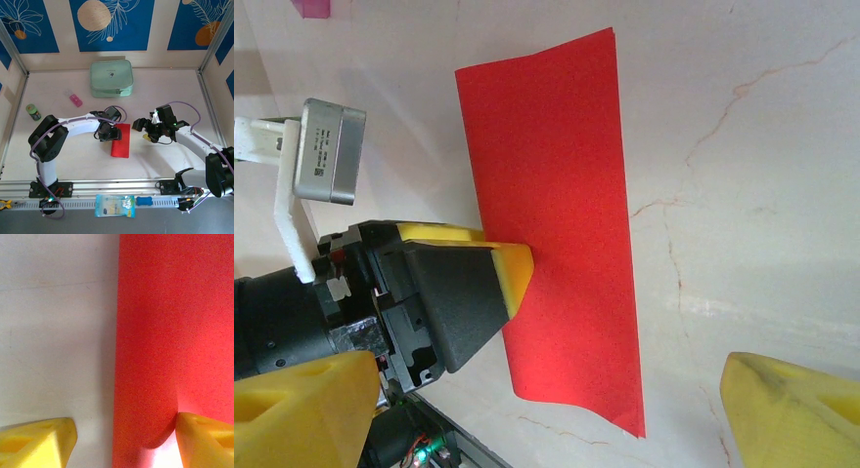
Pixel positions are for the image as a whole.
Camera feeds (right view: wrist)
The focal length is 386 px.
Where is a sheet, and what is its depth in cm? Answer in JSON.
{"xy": [556, 176], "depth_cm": 19.2}
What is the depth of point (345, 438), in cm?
8.1
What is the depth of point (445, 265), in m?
0.165
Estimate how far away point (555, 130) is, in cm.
18.4
